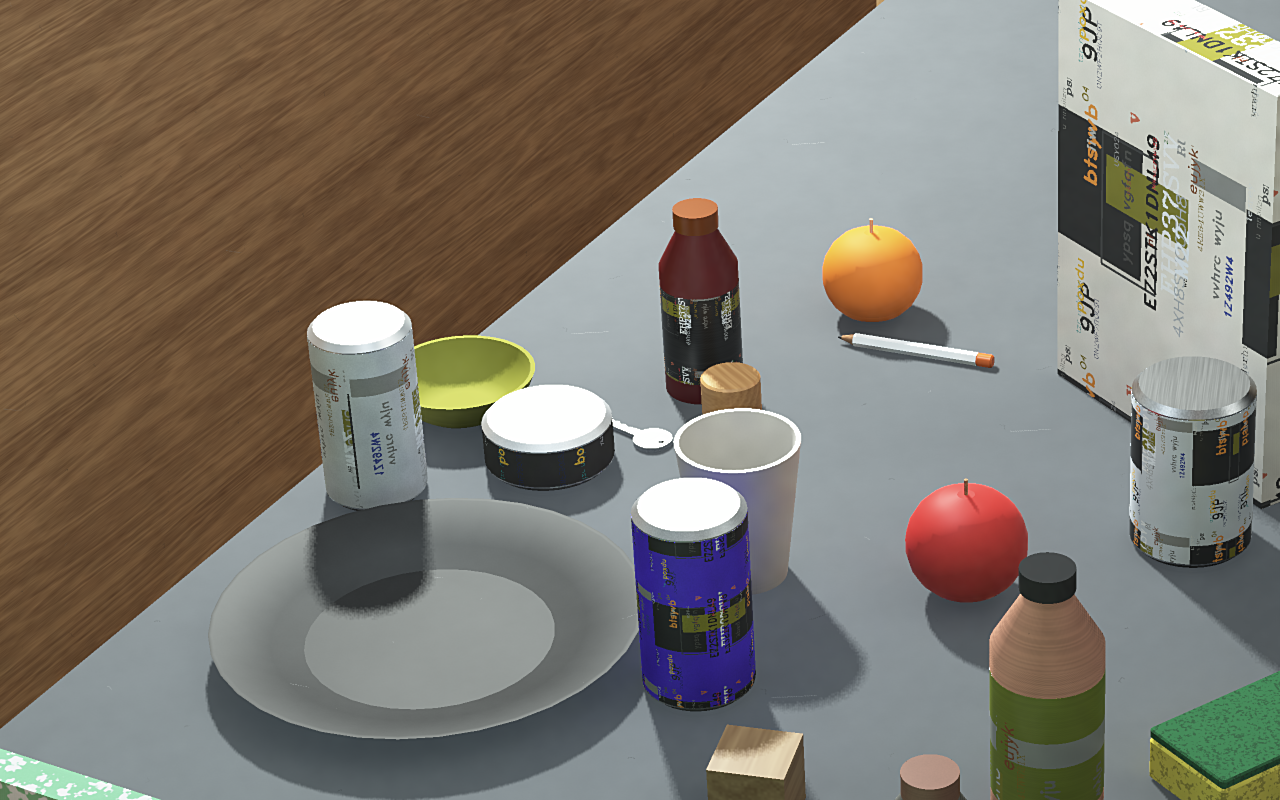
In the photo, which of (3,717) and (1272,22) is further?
(1272,22)

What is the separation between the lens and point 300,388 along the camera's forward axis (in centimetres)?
272.2

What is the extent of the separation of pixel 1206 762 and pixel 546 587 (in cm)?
44.1

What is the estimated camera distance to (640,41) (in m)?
3.110

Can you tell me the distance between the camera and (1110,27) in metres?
2.045

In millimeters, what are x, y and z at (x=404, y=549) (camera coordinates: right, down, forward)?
(-146, 93, 2056)

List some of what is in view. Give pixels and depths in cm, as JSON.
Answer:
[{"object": "bowl", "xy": [468, 377], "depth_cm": 224.8}, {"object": "bottle", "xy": [698, 299], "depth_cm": 217.3}]

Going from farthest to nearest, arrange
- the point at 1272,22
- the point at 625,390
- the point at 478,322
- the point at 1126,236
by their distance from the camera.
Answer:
1. the point at 478,322
2. the point at 1272,22
3. the point at 625,390
4. the point at 1126,236

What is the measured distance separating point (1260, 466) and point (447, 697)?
526 mm

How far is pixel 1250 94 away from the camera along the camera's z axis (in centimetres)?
193.9

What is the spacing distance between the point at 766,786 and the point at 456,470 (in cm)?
45.6

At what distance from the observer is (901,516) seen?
6.805 feet

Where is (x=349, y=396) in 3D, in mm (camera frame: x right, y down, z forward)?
(-182, -2, 2071)

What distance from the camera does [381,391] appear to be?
6.796 ft

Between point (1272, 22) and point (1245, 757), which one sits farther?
point (1272, 22)

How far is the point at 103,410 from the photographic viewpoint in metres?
2.493

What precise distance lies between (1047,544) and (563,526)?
0.980ft

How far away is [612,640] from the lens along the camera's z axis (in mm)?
1939
